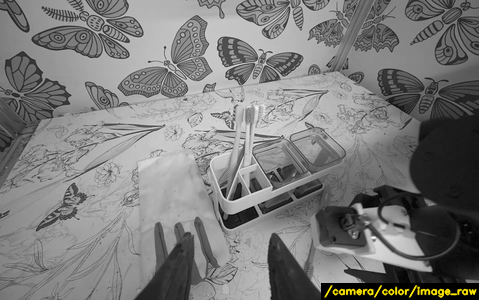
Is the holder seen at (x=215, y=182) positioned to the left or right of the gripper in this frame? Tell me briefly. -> Looks like left.
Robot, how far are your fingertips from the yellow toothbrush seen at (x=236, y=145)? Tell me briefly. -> 175 mm in a straight line.
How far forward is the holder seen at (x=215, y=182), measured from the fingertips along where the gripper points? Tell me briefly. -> 129 mm in the pointing direction.
